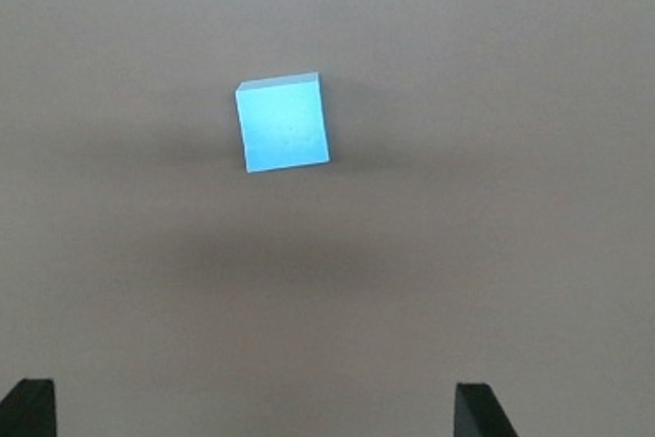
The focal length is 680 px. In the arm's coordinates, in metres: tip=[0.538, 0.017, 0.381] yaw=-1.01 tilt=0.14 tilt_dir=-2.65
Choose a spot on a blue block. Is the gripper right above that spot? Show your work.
Blue block: pixel (283, 123)
Going straight down, the gripper lands at: (290, 124)
Error right in the image ≈ -0.004 m
Error up in the image ≈ 0.000 m
Image right, in the arm's axes = (cos(yaw), sin(yaw)) = (cos(-1.01), sin(-1.01)) = (0.532, -0.847)
Image up, in the arm's axes = (-sin(yaw), cos(yaw)) = (0.847, 0.532)
Move = error right × image right + error up × image up = -0.004 × (0.532, -0.847) + 0.000 × (0.847, 0.532) = (-0.002, 0.003) m
Target = tip + move = (0.538, 0.017) + (-0.002, 0.003) = (0.536, 0.020) m
Distance to move = √((-0.002)² + 0.003²) = 0.004 m
Lined up (within 0.02 m)? 0.004 < 0.02, so yes
